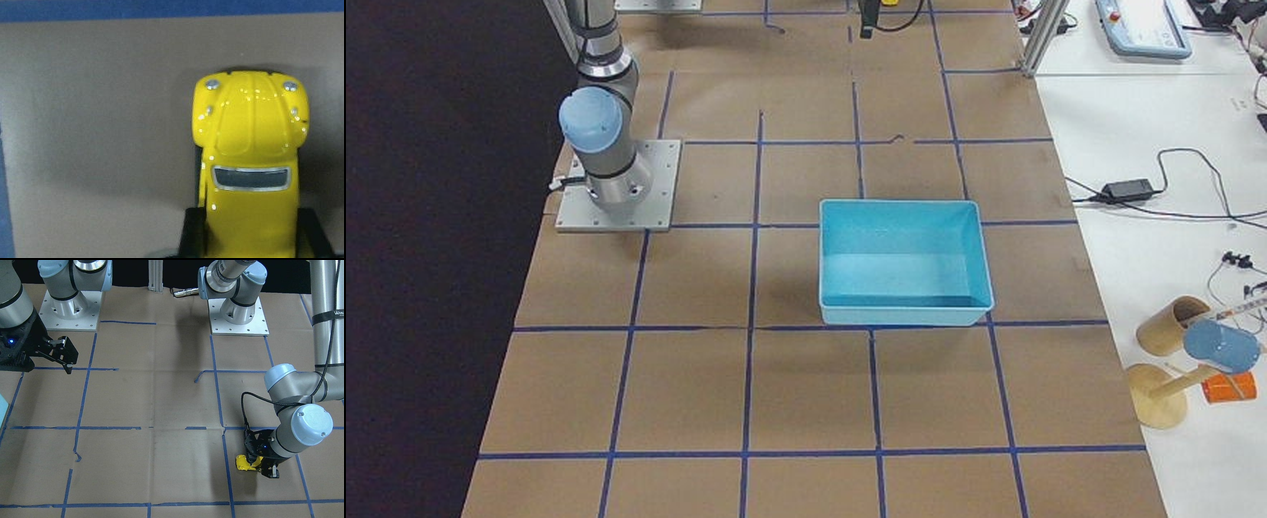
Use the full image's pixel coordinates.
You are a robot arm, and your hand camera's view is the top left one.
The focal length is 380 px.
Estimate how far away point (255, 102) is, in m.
0.149
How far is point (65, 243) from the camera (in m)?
0.185
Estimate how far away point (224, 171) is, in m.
0.143
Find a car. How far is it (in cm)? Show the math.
Position in the image: (250, 156)
Edge pixels: (199, 178), (298, 178)
Apparent size = 298 - 199 = 99 px
Real size ≈ 3.9 cm
Depth = focal length × real size / apparent size = 380 × 3.9 / 99 = 15.0 cm
